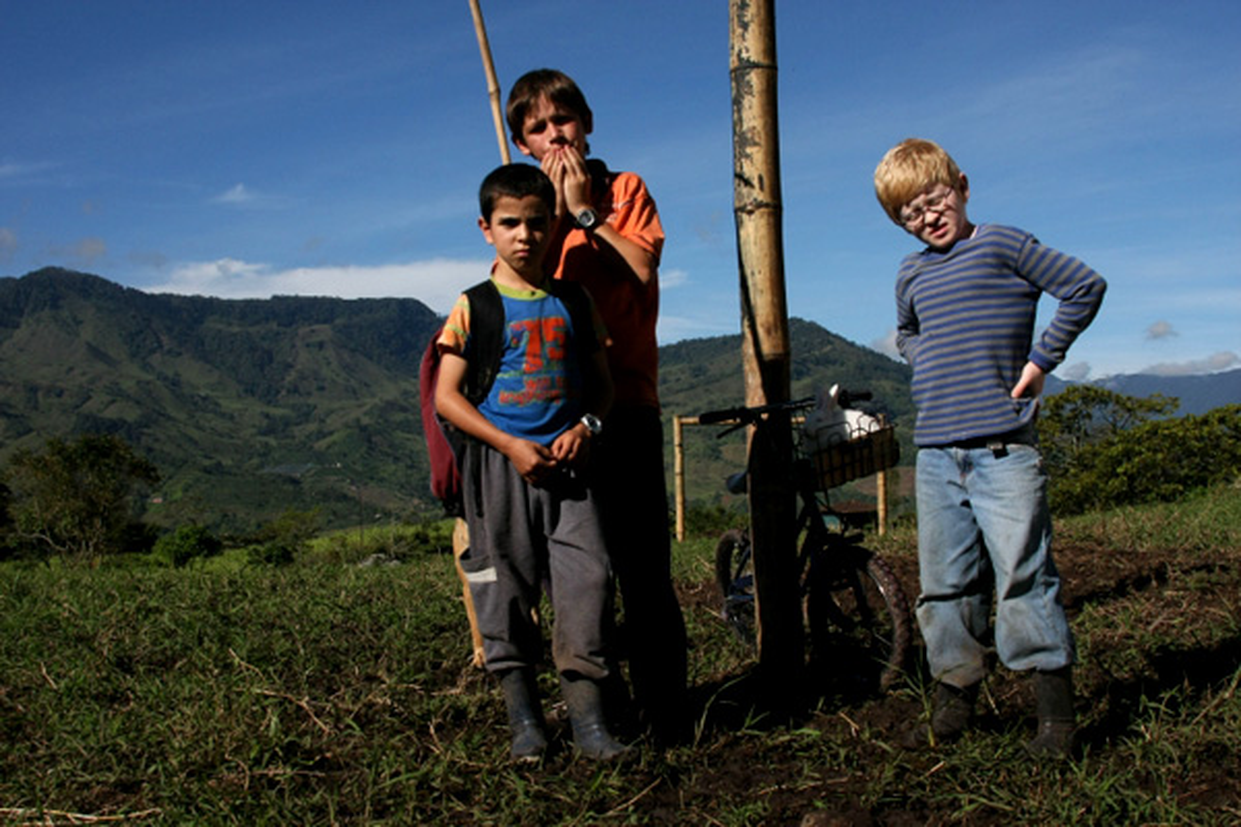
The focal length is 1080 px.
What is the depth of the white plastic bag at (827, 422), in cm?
402.3
